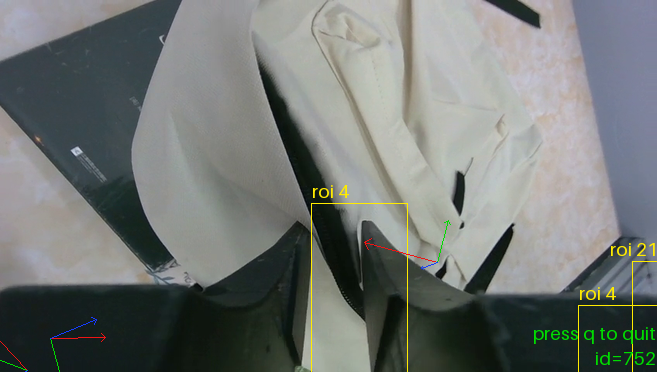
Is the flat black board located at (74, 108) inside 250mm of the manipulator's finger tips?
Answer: Yep
